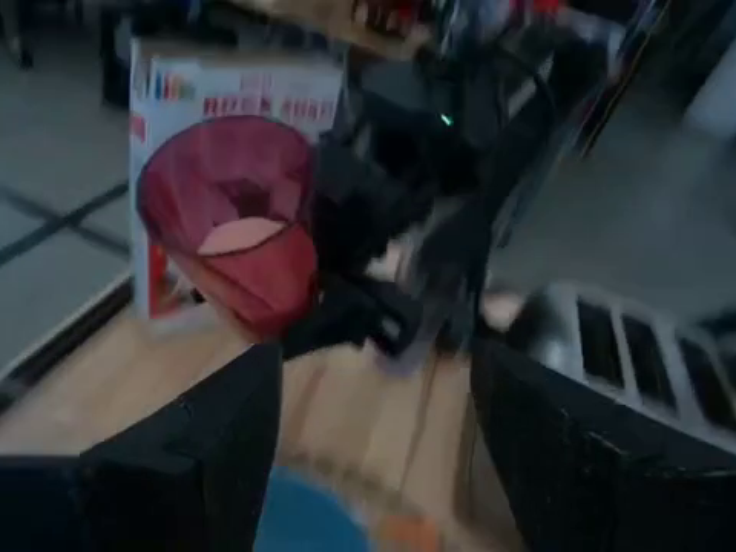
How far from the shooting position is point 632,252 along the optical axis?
3166mm

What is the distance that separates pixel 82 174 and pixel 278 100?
7.638ft

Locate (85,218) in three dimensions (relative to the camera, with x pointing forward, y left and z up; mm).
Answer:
(2109, 1245, 253)

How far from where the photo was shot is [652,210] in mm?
3826

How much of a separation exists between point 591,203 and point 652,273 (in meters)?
0.801

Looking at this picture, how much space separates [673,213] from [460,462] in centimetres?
404.5

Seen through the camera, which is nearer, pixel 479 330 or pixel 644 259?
pixel 479 330

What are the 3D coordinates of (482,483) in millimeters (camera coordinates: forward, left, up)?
(499, -113, -208)

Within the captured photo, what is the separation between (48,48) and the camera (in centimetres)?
337.0

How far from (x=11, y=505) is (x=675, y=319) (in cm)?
66.3

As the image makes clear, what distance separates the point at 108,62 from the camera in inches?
112.54

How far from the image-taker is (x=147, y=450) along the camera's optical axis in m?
0.059

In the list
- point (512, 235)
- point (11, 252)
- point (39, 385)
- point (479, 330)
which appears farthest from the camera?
point (512, 235)

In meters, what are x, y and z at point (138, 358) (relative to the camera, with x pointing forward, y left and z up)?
(0.554, 0.264, -0.094)

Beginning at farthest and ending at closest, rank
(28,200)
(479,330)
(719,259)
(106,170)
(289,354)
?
1. (719,259)
2. (106,170)
3. (28,200)
4. (479,330)
5. (289,354)

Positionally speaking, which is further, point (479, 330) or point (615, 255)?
point (615, 255)

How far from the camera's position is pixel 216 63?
0.428 meters

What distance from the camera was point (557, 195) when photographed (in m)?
3.567

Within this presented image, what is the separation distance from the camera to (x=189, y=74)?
41.8 centimetres

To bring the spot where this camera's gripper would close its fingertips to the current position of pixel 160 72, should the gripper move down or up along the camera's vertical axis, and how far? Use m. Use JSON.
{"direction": "up", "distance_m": 0.190}

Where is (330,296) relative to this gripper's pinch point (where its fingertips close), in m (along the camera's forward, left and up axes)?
(0.221, 0.029, 0.006)

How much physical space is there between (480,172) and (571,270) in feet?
8.546

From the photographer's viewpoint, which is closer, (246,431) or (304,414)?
(246,431)

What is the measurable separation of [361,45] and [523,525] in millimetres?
2797

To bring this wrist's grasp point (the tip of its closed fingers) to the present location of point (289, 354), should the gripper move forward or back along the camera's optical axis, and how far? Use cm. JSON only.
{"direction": "forward", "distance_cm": 20.8}

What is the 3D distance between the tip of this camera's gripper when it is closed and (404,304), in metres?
0.220

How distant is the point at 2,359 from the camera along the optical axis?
1479 millimetres
